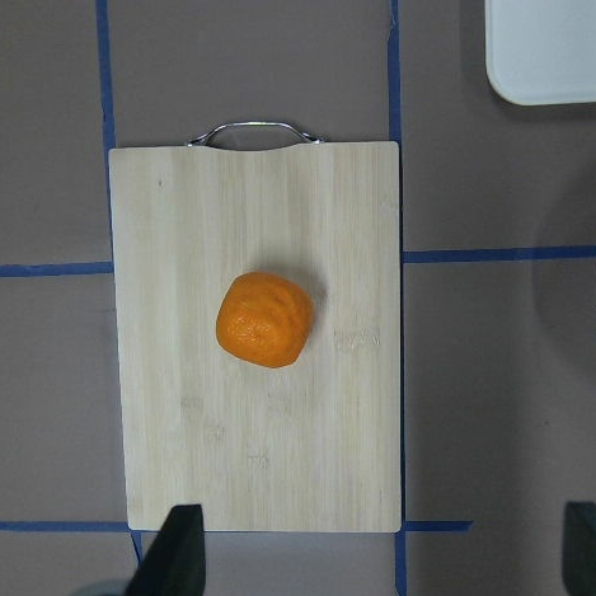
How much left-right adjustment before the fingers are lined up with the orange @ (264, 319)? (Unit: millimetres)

For the orange @ (264, 319): 64 mm left.

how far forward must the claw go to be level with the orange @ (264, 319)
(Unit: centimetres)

That'd be 27.3 cm.

